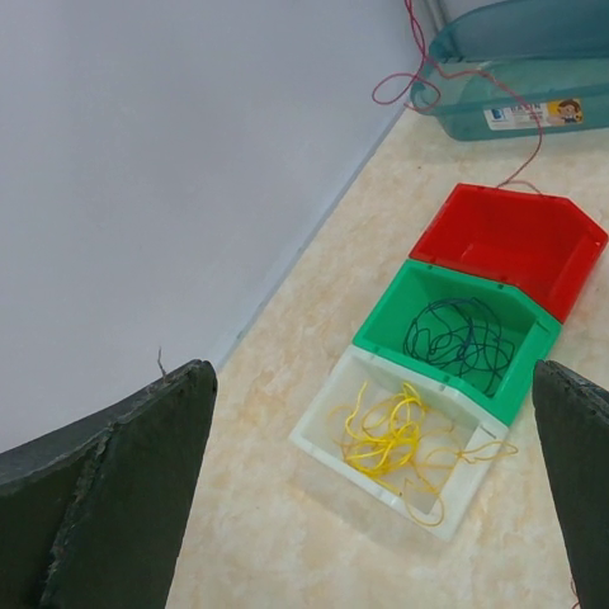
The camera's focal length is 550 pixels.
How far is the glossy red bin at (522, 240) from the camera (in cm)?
63.2
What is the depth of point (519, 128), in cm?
76.1
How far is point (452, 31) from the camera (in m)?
0.947
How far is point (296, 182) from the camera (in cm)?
84.4
